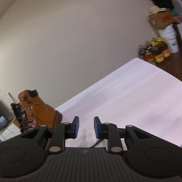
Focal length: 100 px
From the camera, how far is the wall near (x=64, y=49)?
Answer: 5.0 ft
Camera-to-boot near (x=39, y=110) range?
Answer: 1.0 ft
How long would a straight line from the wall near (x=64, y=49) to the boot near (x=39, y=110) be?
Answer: 4.6 ft
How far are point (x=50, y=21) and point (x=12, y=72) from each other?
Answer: 3.7 ft
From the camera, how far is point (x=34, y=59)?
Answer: 4.9 ft
